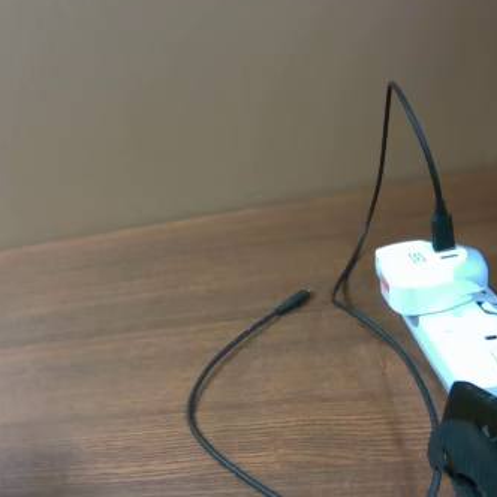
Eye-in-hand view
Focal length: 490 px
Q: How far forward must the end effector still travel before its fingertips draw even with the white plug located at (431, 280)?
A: 21.4 cm
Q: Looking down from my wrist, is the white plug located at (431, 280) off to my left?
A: no
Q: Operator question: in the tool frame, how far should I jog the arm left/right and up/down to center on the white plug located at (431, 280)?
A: right 15.0 cm, then down 9.9 cm
